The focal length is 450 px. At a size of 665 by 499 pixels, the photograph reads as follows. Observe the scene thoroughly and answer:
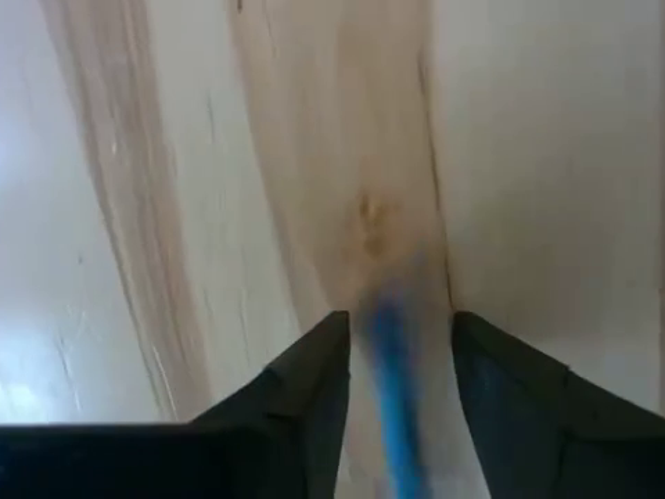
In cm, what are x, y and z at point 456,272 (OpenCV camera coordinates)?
(2.9, 0.5, 10.2)

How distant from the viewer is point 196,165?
108 mm

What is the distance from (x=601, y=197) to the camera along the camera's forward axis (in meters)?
0.092

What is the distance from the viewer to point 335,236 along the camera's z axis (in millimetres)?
106

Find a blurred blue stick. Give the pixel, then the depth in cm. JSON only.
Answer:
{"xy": [394, 395], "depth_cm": 11.4}

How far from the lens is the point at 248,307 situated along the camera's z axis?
115mm

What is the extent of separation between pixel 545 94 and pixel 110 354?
0.127 m

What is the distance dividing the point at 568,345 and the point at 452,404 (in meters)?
0.032

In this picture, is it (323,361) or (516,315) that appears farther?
(516,315)

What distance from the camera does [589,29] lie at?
0.084 metres

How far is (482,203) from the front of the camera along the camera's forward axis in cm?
9.7

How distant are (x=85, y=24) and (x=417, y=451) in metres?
0.130

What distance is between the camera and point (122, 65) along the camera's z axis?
0.105 metres

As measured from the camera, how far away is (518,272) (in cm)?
9.9

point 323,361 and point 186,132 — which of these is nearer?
point 323,361

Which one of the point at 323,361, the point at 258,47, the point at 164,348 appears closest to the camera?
the point at 323,361

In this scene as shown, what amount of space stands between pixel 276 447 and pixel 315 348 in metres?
0.037

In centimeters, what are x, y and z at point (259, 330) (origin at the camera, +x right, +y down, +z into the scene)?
(-1.8, 2.1, 11.6)
